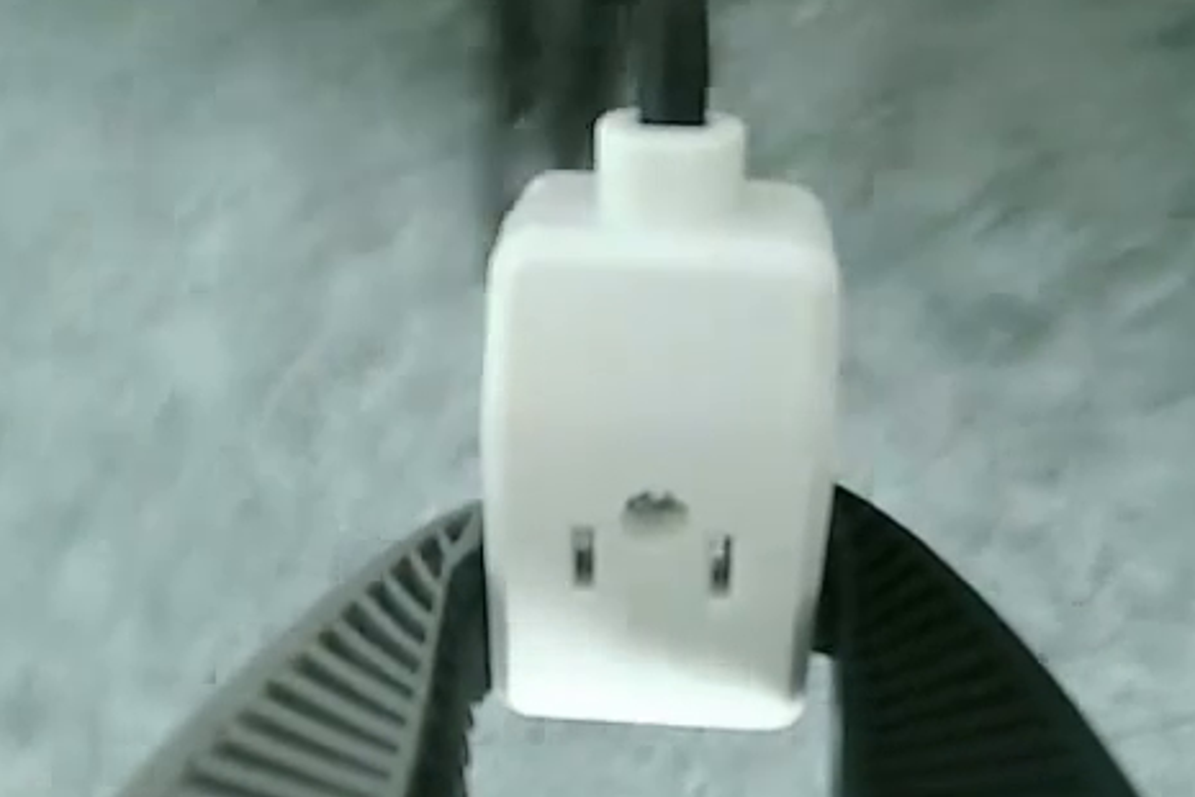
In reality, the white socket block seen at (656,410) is 32 mm wide.
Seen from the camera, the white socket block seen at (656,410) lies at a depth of 103 mm.
